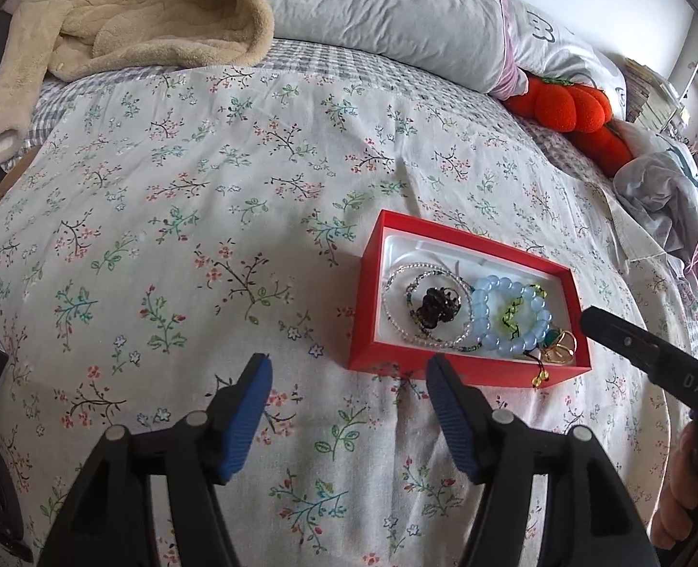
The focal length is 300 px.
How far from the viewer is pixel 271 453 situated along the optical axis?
0.488 ft

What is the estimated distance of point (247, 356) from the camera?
17.1cm

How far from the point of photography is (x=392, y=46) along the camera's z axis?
46.8 centimetres

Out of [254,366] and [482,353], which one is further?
[482,353]

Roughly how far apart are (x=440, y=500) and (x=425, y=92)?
1.715ft

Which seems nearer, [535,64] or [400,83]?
[400,83]

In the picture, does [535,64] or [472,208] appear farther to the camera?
[535,64]

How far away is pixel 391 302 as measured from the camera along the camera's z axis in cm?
17.9

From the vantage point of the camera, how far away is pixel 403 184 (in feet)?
1.015

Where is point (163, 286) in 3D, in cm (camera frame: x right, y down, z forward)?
(-13.1, 0.2, 18.1)

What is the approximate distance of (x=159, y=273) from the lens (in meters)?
0.184

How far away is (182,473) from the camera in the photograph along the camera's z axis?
0.165 ft

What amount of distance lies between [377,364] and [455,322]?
57 mm

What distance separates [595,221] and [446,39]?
0.458 m

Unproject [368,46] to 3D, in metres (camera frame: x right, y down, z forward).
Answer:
(0.043, -0.498, 0.477)

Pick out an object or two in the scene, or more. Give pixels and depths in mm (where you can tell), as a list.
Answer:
- clear bead bracelet (425, 302)
- blue bead bracelet (509, 314)
- floral bedspread (191, 213): 218 mm
- red box (365, 319)

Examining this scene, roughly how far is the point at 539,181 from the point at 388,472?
1.461 feet

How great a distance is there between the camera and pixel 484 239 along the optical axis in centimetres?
19.7
